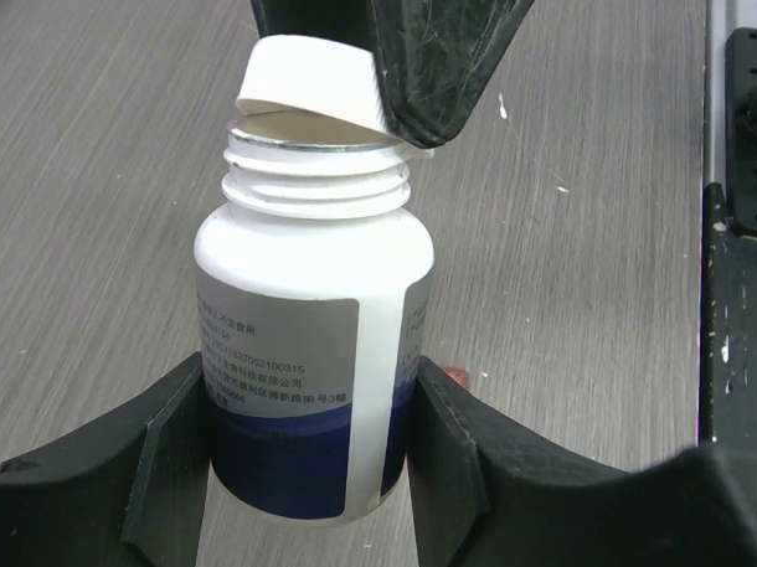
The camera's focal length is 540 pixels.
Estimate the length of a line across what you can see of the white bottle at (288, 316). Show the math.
Physical size ≈ 4.6 cm
Endpoints: (199, 303), (420, 337)
Apparent size = √((420 - 199)² + (337 - 303)²) = 224 px
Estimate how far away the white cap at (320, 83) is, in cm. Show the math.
Physical size ≈ 1.2 cm
Endpoints: (316, 111), (327, 40)
Apparent size = √((327 - 316)² + (111 - 40)²) = 72 px
Depth = focal length · physical size / apparent size = 540 · 1.2 / 72 = 9.0 cm
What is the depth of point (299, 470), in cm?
11.1
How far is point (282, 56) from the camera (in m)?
0.091
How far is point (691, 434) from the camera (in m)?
0.319
